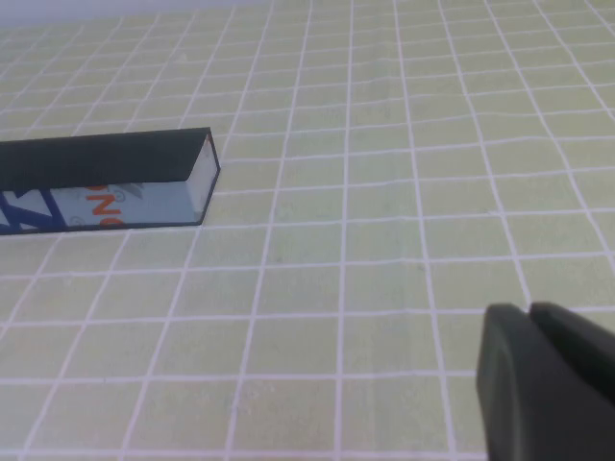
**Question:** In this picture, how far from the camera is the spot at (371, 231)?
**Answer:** 355 mm

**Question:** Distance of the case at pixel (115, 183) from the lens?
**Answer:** 369 mm

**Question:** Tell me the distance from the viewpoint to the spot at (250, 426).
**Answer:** 263 mm

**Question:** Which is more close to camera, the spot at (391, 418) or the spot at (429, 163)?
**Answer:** the spot at (391, 418)

